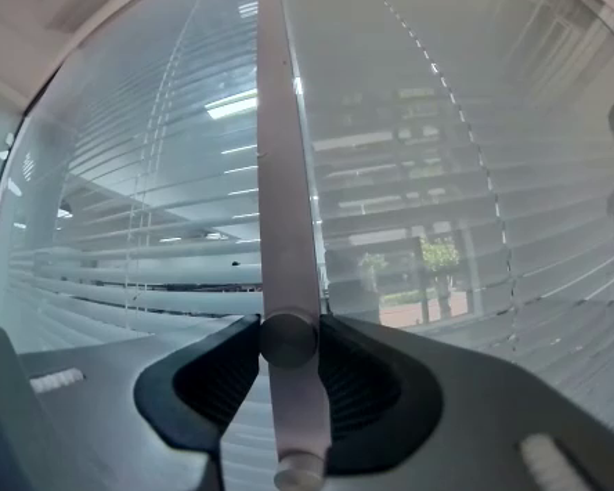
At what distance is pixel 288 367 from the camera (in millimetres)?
108

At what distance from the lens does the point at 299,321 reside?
0.348 feet

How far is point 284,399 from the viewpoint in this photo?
0.364 ft

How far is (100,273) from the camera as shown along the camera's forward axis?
18.4 cm

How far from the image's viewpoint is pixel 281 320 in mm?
105
